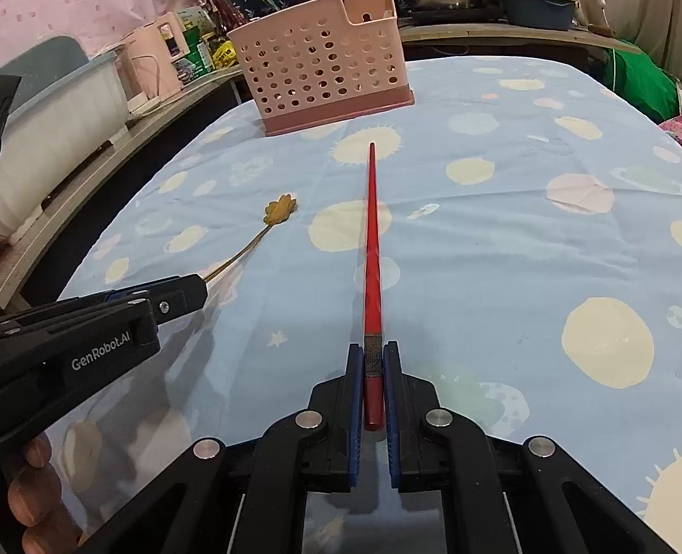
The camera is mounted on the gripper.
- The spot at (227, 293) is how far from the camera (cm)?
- about 19.6 cm
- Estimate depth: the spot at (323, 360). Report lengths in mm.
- about 145 mm
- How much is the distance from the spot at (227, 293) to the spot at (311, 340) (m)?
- about 0.072 m
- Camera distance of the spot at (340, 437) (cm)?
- about 7.4 cm
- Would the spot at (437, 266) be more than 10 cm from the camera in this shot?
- yes
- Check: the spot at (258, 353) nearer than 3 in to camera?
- no
